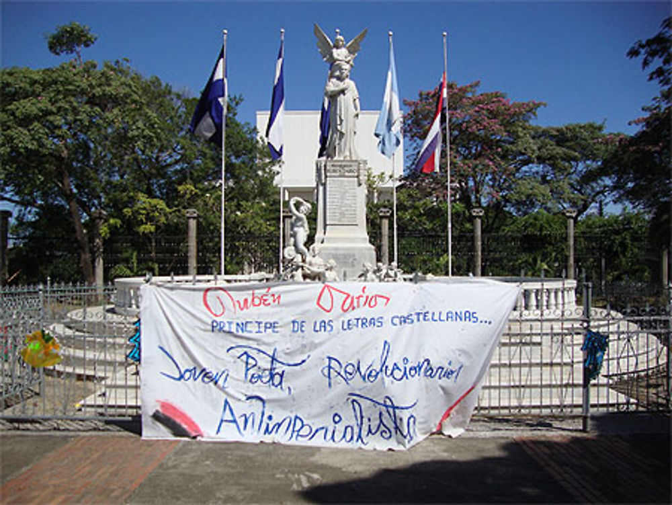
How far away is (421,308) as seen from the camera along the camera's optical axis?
18.9 ft

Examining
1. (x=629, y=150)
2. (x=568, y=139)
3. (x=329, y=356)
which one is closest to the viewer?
(x=329, y=356)

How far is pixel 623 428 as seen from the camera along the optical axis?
625 centimetres

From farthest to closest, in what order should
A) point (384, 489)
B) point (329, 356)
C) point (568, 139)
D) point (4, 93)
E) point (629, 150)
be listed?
point (568, 139) → point (4, 93) → point (629, 150) → point (329, 356) → point (384, 489)

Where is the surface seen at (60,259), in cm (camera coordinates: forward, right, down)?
(2153, -1174, 32)

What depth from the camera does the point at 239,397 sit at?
5625mm

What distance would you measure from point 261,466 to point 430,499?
173 cm

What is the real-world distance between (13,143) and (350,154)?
39.1 ft

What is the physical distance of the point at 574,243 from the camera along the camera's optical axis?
21875mm

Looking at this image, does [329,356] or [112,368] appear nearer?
[329,356]

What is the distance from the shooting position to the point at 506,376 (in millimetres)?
7754

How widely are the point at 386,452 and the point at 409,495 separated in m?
0.91

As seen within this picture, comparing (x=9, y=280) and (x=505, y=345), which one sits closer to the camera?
(x=505, y=345)

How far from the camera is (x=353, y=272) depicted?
12.8m

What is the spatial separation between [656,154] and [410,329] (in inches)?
511

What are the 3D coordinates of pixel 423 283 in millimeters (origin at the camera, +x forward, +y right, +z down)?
(5863, 1011, 359)

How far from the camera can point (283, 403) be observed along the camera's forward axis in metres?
5.59

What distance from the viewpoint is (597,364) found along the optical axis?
6.16 m

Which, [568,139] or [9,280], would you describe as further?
[568,139]

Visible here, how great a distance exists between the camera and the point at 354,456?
17.6 feet

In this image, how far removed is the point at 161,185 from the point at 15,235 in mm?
6934

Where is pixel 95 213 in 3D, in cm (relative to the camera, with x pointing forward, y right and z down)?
(1966, -938, -152)

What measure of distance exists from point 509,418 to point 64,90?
18.5m
